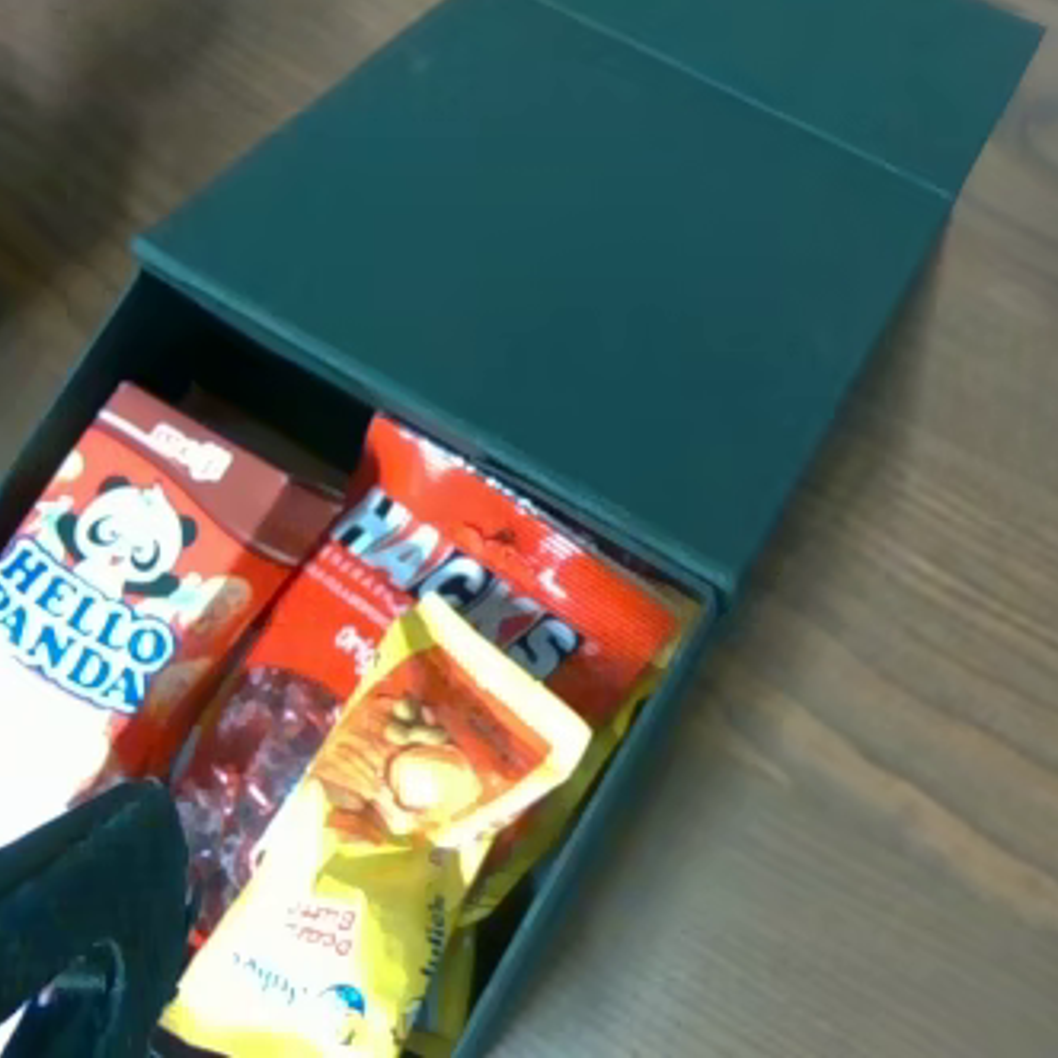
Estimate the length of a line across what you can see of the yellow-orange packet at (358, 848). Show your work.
Physical span ~ 5.2 cm
Edges: (286, 804), (454, 908)
Apparent span = sqrt((454 - 286)**2 + (908 - 804)**2) = 198 px
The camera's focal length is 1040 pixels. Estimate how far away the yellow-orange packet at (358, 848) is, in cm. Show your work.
Distance = focal length * physical span / apparent span = 1040 * 5.2 / 198 = 27.3 cm
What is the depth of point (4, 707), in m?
0.277
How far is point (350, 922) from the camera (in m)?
0.257
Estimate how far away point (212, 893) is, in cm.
28.8
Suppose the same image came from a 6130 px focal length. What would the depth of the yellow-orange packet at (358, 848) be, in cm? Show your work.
Distance = focal length * physical span / apparent span = 6130 * 5.2 / 198 = 161.0 cm
